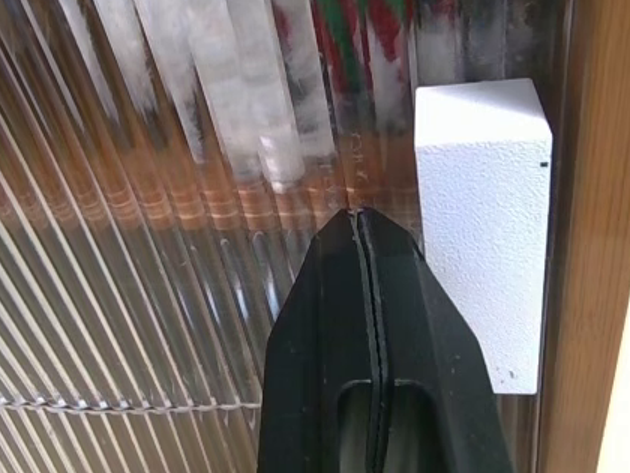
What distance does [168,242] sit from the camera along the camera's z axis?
0.122 meters

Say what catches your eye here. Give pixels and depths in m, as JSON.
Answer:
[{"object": "white block handle", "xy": [485, 230], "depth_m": 0.090}]

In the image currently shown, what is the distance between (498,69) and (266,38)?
0.037m

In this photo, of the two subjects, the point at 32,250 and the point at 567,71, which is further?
the point at 32,250

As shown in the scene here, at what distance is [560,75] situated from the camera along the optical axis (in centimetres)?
8.9

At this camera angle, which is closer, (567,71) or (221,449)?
(567,71)

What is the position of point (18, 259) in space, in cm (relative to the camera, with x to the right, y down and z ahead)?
(-6.5, 0.5, 13.1)

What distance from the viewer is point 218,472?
0.546 feet

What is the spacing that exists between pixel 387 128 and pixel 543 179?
0.028 metres

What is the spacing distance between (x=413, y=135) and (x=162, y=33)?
0.045m

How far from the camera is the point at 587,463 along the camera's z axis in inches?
5.07

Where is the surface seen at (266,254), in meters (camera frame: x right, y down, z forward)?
(-0.010, 0.003, 0.120)

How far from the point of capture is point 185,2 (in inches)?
3.55

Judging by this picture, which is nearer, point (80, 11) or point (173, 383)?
point (80, 11)

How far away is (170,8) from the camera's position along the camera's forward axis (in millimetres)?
91

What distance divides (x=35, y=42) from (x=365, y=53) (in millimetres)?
55

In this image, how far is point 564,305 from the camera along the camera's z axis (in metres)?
0.106

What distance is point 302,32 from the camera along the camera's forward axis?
0.093m
